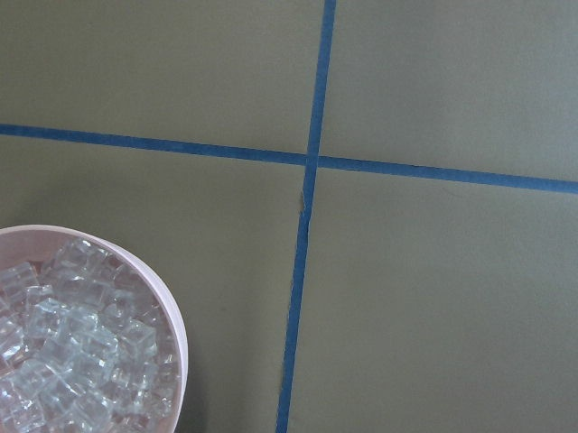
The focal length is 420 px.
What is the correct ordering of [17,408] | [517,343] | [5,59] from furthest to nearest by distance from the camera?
[5,59], [517,343], [17,408]

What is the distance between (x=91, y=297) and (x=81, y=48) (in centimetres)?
22.7

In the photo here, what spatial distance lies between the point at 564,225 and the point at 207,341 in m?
0.325

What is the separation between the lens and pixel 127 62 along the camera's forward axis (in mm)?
377

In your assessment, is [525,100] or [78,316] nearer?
[78,316]

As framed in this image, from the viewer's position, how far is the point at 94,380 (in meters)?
0.314

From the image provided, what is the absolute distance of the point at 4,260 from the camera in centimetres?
32.1

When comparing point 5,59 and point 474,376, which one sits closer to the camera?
point 474,376

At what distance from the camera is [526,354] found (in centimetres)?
35.7

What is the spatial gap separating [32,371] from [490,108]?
42.6cm

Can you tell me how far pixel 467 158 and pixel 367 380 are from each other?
21.2 centimetres

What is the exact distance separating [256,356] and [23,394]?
17.9 centimetres

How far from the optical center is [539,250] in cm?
35.8

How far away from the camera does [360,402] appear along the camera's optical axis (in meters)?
0.363

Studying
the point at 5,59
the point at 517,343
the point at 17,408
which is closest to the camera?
the point at 17,408

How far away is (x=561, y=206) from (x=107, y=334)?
385 millimetres

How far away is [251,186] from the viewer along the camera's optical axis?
370mm

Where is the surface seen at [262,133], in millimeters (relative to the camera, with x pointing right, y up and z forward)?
(-25, 72, 370)

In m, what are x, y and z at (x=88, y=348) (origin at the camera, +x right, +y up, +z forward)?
(-0.152, -0.101, 0.314)

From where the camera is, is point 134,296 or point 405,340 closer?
point 134,296

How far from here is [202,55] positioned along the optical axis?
0.374 meters

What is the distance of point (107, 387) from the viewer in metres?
0.315

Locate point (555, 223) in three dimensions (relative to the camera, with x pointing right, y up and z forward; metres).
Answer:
(0.228, -0.007, 0.357)
